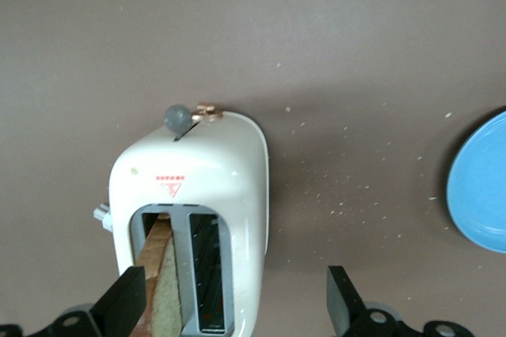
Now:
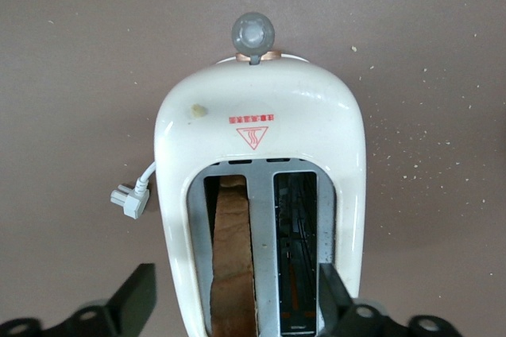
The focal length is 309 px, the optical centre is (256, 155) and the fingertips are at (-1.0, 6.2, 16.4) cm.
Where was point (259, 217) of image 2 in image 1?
[180, 242]
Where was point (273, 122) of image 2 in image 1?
[184, 181]
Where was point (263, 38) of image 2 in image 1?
[183, 122]
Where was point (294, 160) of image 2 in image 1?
[201, 206]
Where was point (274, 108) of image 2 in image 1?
[185, 172]
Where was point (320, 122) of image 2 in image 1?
[216, 183]
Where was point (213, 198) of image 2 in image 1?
[150, 227]
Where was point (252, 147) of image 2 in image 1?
[171, 196]
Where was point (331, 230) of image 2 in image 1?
[228, 256]
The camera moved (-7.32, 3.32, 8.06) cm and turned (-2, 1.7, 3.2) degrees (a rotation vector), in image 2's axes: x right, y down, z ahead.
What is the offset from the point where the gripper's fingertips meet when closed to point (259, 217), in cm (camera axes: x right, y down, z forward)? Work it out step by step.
Same point in image 1: (180, 242)
Lens distortion: small
Without the rotation = (180, 242) rotated by (2, -1.7, -3.2) degrees = (176, 235)
Shift in x = 176 − 259 = -83 px
Pixels from centre = 176 − 256 = -80 px
Depth = (focal length × move right − pixels from centre × move ahead) ÷ shift = (309 × (-7.32) − (-80) × 8.06) ÷ (-83) = (-2261.88 − (-644.8)) ÷ (-83) = -1617.08 ÷ (-83) = 19.5 cm
Right of the camera = (x − centre x) × depth ÷ focal length = (259 − 256) × 19.5 ÷ 309 = 0.2 cm
Down from the camera = (y − centre y) × depth ÷ focal length = (217 − 155) × 19.5 ÷ 309 = 3.9 cm
Offset = (right, down, depth) − fingertips = (0.2, 3.9, 19.5) − (-1.0, 6.2, 16.4) = (1.2, -2.3, 3.1) cm
Between the fingers? no
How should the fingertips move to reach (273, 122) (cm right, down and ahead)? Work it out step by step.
Same point in image 1: (184, 181)
Lens distortion: small
Without the rotation = (184, 181) rotated by (2, -1.7, -3.2) degrees = (176, 175)
Shift in x = 176 − 273 = -97 px
Pixels from centre = 176 − 256 = -80 px
Depth = (focal length × move right − pixels from centre × move ahead) ÷ shift = (309 × (-7.32) − (-80) × 8.06) ÷ (-97) = (-2261.88 − (-644.8)) ÷ (-97) = -1617.08 ÷ (-97) = 16.7 cm
Right of the camera = (x − centre x) × depth ÷ focal length = (273 − 256) × 16.7 ÷ 309 = 0.9 cm
Down from the camera = (y − centre y) × depth ÷ focal length = (122 − 155) × 16.7 ÷ 309 = -1.8 cm
Offset = (right, down, depth) − fingertips = (0.9, -1.8, 16.7) − (-1.0, 6.2, 16.4) = (1.9, -8.0, 0.3) cm
Between the fingers? no
